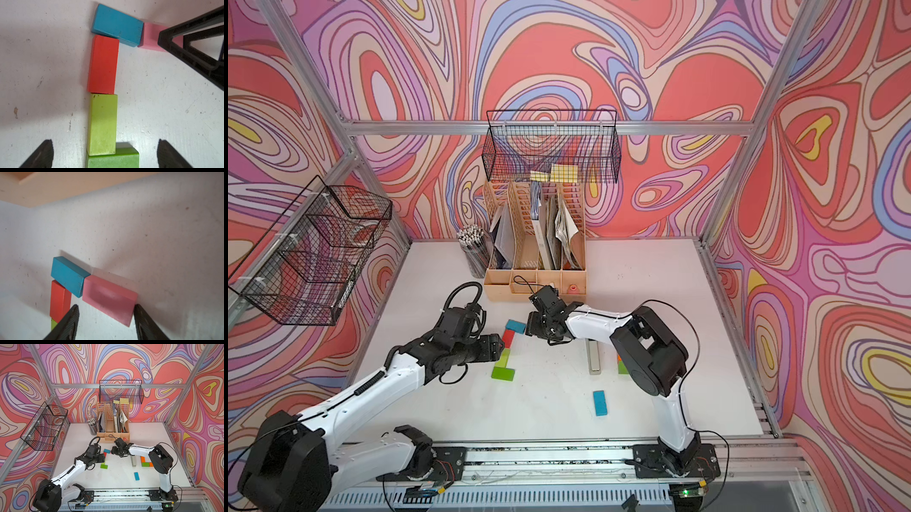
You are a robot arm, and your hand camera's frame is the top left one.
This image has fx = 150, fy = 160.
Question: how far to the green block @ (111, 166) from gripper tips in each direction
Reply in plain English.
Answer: About 8 mm to the right, 73 mm down and 32 mm forward.

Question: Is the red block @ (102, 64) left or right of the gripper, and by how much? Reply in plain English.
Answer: Roughly 2 mm to the left.

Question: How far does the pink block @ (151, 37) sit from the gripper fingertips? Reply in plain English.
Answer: The fingertips are 132 mm from the pink block @ (151, 37).

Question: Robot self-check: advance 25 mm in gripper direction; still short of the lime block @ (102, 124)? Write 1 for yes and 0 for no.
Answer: 1

